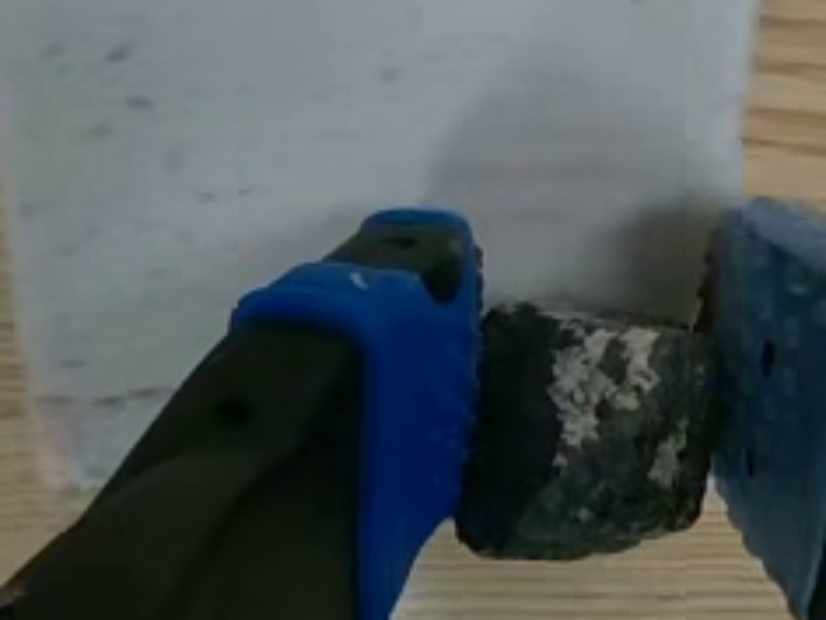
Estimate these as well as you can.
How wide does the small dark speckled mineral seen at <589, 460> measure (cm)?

roughly 2.2 centimetres

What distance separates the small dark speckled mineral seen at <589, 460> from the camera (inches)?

roughly 5.0 inches

